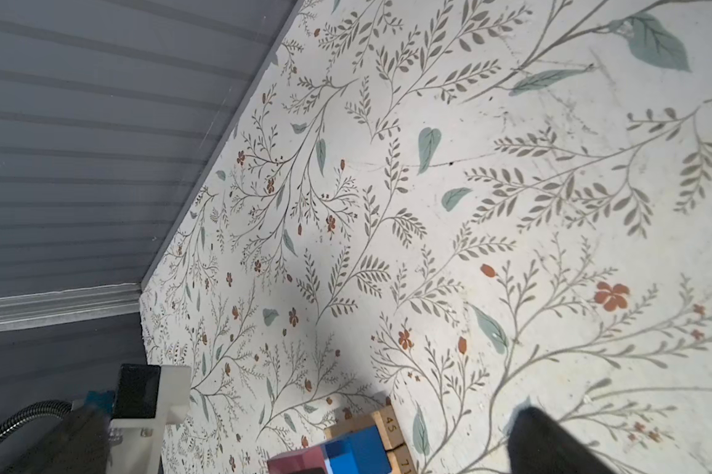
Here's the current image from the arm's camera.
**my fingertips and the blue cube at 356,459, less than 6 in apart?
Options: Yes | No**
No

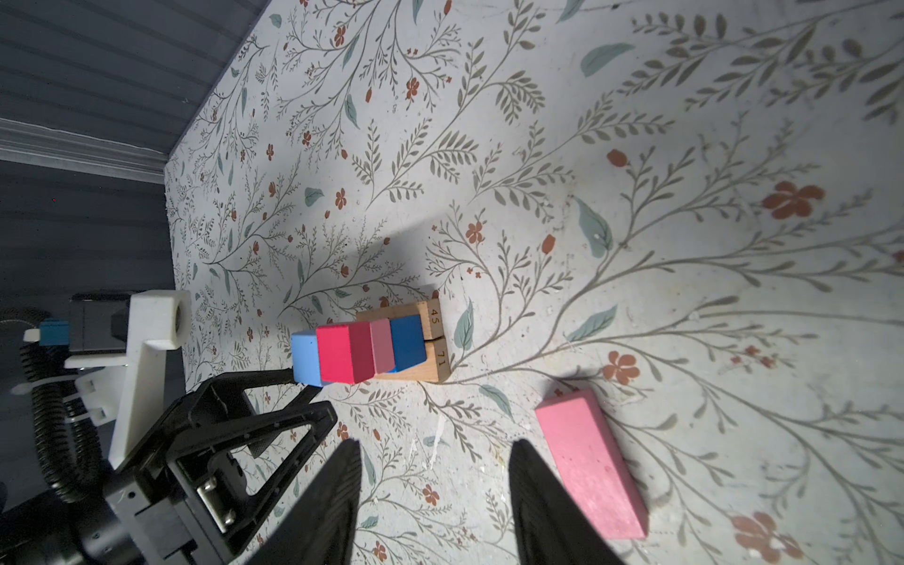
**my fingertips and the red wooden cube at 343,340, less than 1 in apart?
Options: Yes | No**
No

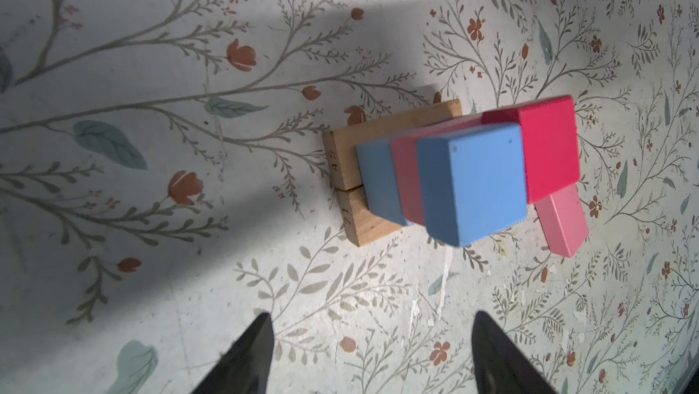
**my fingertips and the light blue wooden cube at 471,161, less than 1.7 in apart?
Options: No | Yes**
No

